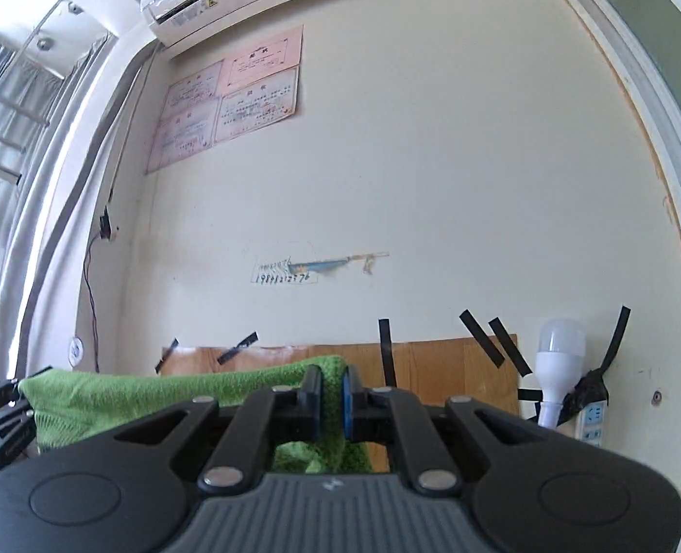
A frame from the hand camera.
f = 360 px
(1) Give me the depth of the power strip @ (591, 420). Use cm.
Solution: 35.2
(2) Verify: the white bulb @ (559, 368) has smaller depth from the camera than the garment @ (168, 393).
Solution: No.
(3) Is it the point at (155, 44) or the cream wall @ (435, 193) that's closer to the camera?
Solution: cream wall @ (435, 193)
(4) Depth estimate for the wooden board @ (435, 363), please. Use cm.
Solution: 49.2
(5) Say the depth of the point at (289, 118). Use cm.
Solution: 69.5
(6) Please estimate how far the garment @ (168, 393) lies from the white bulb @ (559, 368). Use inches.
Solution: 16.2
